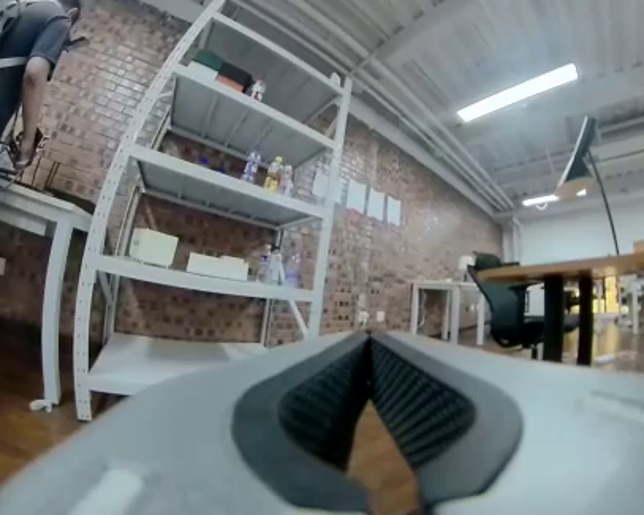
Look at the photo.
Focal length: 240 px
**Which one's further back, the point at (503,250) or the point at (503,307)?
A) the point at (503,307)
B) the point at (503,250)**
B

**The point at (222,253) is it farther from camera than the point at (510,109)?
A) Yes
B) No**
B

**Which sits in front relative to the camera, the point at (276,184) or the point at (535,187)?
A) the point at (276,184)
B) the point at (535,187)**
A

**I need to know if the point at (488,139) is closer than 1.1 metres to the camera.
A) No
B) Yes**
A

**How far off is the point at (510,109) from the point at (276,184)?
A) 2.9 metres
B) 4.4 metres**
A

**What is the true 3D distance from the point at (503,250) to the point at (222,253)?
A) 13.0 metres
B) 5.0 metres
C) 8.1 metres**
B

